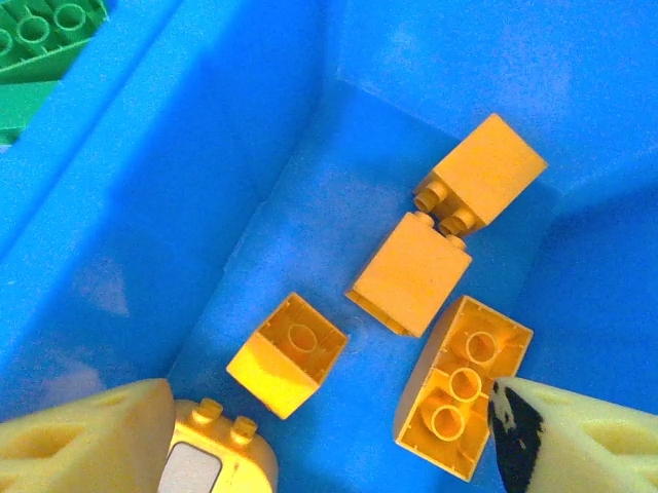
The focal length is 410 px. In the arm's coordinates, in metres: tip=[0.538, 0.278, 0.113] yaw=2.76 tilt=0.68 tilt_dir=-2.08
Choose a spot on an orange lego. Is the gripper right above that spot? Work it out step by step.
Orange lego: at (476, 346)
Going straight down, the gripper lands at: (315, 377)
Offset right in the image ≈ 0.067 m
Offset up in the image ≈ 0.010 m
Image right, in the arm's axes = (cos(yaw), sin(yaw)) = (cos(2.76), sin(2.76)) = (-0.928, 0.372)
Image up, in the arm's axes = (-sin(yaw), cos(yaw)) = (-0.372, -0.928)
Move = offset right · image right + offset up · image up = 0.067 · (-0.928, 0.372) + 0.010 · (-0.372, -0.928) = (-0.066, 0.016) m
Target = tip + move = (0.538, 0.278) + (-0.066, 0.016) = (0.472, 0.294) m
Length of the move = √((-0.066)² + 0.016²) = 0.068 m
Lined up (within 0.02 m)? 0.068 ≥ 0.02, so no
